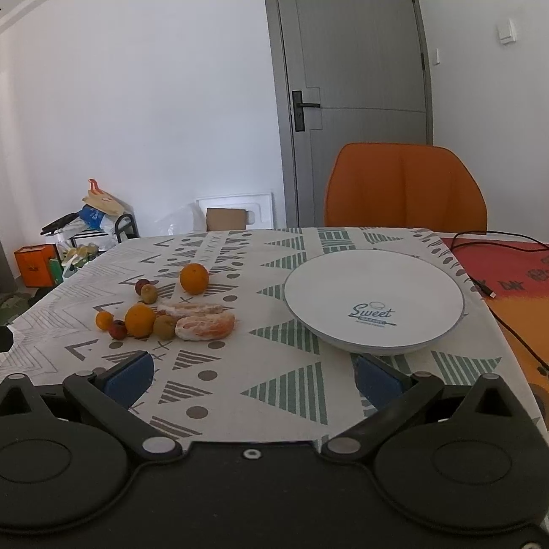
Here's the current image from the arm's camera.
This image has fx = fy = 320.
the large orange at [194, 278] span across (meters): 0.04
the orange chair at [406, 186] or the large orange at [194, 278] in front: large orange
